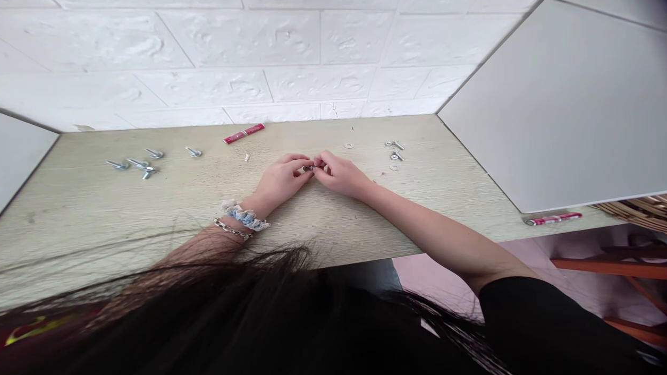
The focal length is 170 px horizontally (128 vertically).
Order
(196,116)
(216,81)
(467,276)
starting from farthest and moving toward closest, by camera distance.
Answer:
(196,116)
(216,81)
(467,276)

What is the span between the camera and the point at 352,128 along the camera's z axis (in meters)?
0.41

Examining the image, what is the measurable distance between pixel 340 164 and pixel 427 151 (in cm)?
24.2

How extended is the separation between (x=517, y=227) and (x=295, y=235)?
1.264 ft

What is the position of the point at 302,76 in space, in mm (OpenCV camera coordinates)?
(-55, -260, 299)

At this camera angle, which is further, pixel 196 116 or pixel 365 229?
pixel 196 116

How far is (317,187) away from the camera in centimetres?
31.1

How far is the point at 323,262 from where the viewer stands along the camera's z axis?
0.812 ft

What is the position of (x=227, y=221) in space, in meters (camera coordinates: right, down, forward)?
(-0.142, 0.061, 0.221)

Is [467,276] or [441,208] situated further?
[441,208]

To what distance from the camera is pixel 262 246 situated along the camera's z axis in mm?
249

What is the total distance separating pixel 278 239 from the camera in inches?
10.08

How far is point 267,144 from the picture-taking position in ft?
1.18

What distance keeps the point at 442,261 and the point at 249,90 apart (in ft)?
1.60

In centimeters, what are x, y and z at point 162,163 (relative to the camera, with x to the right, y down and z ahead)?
(-33.8, -6.1, 32.0)

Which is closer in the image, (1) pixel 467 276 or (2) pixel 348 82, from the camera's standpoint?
(1) pixel 467 276

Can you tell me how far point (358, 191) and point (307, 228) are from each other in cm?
11.6

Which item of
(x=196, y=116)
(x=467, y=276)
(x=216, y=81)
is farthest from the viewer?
(x=196, y=116)

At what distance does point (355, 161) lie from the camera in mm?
351

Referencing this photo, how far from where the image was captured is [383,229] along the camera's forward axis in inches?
11.01

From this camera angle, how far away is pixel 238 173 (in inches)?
12.48

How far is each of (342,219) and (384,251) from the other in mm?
88

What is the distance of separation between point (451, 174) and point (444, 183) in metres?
0.04
